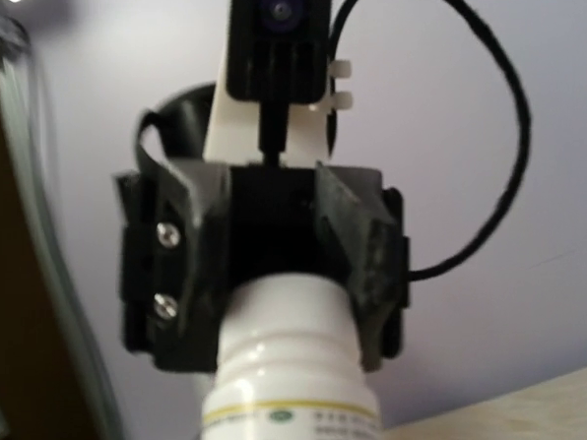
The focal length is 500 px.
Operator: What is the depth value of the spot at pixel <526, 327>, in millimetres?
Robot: The spot at pixel <526, 327> lies at roughly 769 millimeters from the camera.
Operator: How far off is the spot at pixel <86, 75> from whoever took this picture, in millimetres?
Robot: From the viewpoint of this photo, the spot at pixel <86, 75> is 747 millimeters away.
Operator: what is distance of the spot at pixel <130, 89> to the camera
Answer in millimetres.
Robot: The depth of the spot at pixel <130, 89> is 749 millimeters.
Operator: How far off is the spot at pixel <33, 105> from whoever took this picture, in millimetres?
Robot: The spot at pixel <33, 105> sits 749 millimeters from the camera.
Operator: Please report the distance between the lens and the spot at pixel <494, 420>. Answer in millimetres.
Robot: The spot at pixel <494, 420> lies at roughly 660 millimeters from the camera.
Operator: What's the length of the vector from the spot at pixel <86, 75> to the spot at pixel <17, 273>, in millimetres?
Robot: The spot at pixel <86, 75> and the spot at pixel <17, 273> sit about 338 millimeters from each other.
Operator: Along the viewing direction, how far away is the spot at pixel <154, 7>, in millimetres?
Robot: The estimated depth of the spot at pixel <154, 7> from the camera is 739 millimeters.
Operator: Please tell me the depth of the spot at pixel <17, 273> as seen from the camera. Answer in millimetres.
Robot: The camera is separated from the spot at pixel <17, 273> by 748 millimeters.
